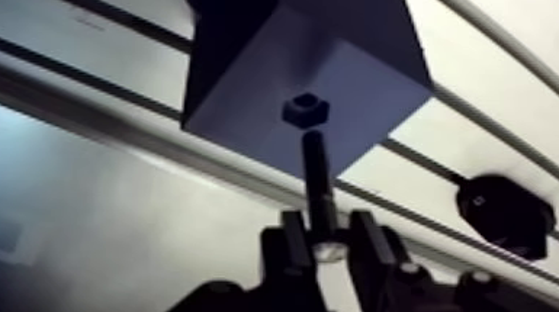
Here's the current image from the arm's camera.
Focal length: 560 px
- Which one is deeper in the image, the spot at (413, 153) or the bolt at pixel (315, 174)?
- the spot at (413, 153)
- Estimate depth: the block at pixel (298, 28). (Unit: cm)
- 18.9 centimetres or so.
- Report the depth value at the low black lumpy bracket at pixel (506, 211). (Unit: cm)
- It's roughly 36.6 centimetres from the lens.
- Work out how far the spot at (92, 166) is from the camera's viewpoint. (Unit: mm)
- The camera is 336 millimetres from the spot at (92, 166).
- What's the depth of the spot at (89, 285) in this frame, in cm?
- I'd estimate 46.4 centimetres.
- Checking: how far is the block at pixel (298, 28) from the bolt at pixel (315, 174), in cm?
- About 5.1 centimetres apart.
